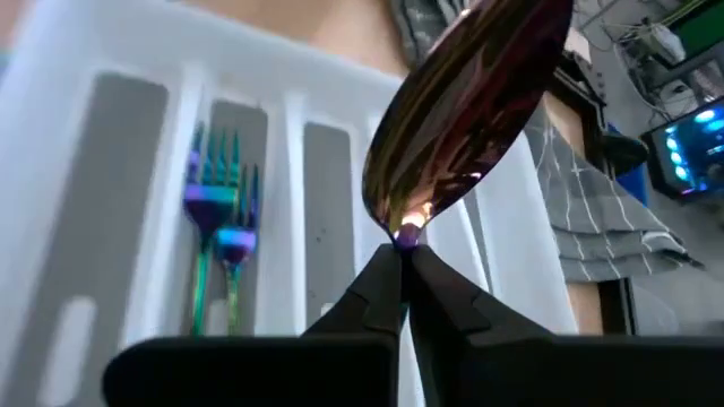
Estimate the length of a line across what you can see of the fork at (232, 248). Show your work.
Actual size ~ 1.7 cm
Edges: (217, 247), (253, 250)
Size in pixels = sqrt((253 - 217)**2 + (250 - 247)**2) = 36 px
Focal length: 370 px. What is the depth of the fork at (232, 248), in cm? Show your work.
Distance from the camera = focal length * actual size / size in pixels = 370 * 1.7 / 36 = 17.5 cm
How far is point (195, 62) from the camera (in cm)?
19.7
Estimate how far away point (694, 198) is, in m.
1.98
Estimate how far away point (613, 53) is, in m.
2.66
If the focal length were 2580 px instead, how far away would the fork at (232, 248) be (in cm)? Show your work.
Distance from the camera = focal length * actual size / size in pixels = 2580 * 1.7 / 36 = 121.8 cm
